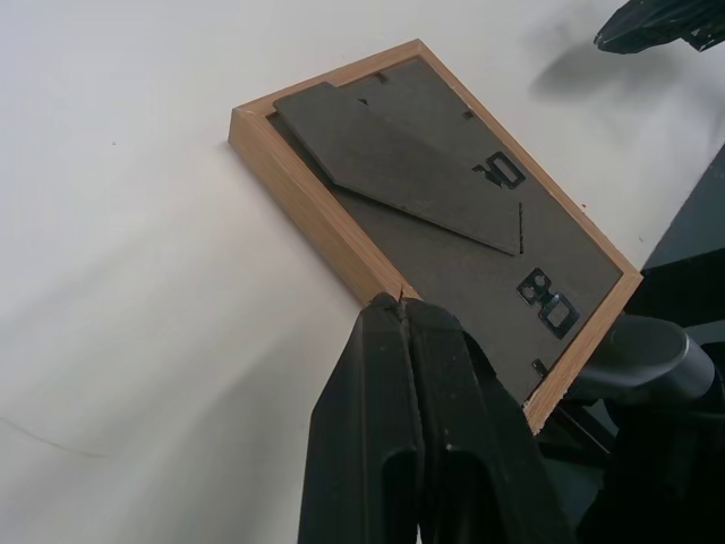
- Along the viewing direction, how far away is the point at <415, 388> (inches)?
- Depth: 2.6 in.
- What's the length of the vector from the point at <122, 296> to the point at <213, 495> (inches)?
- Roughly 2.8 in.
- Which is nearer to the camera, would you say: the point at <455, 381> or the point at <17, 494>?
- The point at <455, 381> is in front.
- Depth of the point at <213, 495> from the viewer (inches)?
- It's about 5.3 in away.
